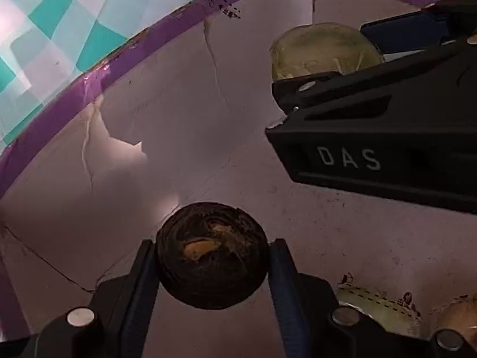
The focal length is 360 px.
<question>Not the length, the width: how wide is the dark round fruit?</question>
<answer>3.6 cm</answer>
